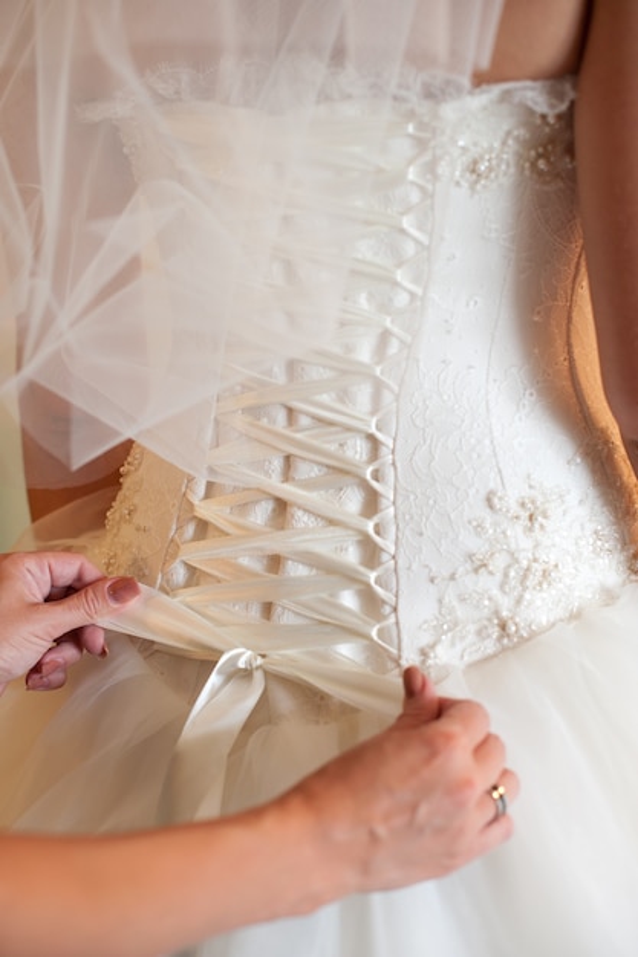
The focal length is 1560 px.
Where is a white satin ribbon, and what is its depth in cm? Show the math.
Position in the image: (239, 688)
Endpoints: (107, 627), (395, 676)
Size in pixels = sqrt((395 - 107)^2 + (676 - 627)^2) = 292 px
Actual size: about 15.0 cm
Distance from the camera = focal length * actual size / size in pixels = 1560 * 15.0 / 292 = 80.1 cm
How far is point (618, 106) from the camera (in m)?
0.763
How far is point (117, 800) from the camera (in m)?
0.815
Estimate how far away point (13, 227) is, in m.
0.763
